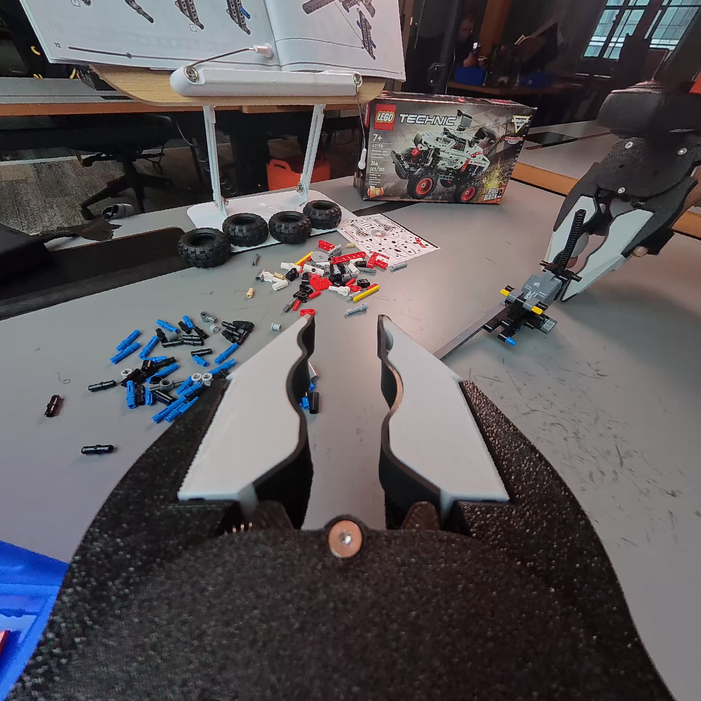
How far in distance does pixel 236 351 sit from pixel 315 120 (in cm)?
35.0

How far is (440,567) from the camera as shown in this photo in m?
0.048

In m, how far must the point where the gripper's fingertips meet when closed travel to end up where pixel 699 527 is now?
0.251

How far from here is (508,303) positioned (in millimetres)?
287

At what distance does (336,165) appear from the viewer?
239.2cm

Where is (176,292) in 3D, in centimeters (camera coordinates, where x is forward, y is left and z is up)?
(31.0, 18.3, 6.1)

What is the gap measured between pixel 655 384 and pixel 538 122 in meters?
4.347

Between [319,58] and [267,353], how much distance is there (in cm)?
39.2

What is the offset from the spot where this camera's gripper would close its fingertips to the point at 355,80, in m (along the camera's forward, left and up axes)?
(0.195, -0.005, 0.305)

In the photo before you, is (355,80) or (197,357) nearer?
(197,357)

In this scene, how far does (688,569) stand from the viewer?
0.548 feet

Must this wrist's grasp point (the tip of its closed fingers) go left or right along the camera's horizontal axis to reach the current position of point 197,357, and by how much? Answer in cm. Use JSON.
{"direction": "left", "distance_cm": 12.7}

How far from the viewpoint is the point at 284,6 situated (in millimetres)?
296

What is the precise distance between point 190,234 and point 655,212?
476 millimetres

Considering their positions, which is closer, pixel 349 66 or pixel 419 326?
pixel 419 326

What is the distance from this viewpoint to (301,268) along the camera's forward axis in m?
0.350

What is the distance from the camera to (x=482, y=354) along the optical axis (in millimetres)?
277

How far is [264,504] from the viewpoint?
60 millimetres

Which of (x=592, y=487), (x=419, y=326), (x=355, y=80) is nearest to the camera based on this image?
(x=592, y=487)

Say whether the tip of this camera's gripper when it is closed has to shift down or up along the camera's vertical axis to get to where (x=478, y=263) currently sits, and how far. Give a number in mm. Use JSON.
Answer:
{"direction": "up", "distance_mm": 104}

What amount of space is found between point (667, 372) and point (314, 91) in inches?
18.38

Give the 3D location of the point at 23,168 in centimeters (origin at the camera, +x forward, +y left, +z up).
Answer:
(238.2, 264.8, 147.7)

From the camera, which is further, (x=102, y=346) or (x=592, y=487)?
(x=102, y=346)

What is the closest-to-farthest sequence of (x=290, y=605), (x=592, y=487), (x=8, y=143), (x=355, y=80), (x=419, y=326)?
(x=290, y=605) → (x=592, y=487) → (x=419, y=326) → (x=355, y=80) → (x=8, y=143)

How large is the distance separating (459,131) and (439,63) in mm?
301

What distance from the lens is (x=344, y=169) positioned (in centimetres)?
236.4

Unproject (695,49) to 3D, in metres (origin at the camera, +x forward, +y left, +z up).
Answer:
(3.006, -3.528, 3.073)
